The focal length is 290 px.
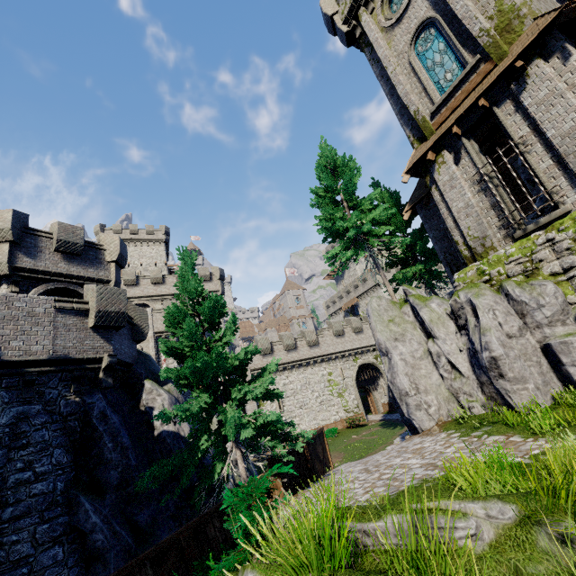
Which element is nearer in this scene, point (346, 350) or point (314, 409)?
point (314, 409)

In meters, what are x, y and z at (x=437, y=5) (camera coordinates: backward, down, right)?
(-12.91, -12.64, 6.72)

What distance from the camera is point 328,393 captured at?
3328cm

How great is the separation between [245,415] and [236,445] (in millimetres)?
1605

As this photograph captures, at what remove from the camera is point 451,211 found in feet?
42.2

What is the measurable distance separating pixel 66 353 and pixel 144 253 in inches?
1710

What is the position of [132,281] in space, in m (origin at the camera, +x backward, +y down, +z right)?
(-35.38, -0.83, -19.07)

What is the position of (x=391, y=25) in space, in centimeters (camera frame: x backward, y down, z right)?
(-1520, -1385, 549)

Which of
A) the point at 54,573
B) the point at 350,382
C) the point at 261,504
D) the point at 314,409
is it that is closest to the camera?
the point at 261,504

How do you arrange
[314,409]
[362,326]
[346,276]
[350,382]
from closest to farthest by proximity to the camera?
[314,409] → [350,382] → [362,326] → [346,276]

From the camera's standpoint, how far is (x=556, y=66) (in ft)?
31.0

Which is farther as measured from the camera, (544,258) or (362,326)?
(362,326)

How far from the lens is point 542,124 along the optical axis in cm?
973

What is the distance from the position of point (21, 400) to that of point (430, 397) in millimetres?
14913

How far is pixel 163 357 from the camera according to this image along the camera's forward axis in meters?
30.0

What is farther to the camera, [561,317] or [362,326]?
[362,326]

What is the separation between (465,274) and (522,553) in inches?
431

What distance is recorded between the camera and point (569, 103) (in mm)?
9094

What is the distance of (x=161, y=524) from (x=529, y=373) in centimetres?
1326

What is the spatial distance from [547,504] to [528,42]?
44.3 ft

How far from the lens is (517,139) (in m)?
10.4

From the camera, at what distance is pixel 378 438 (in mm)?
23781

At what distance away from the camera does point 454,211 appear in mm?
12711
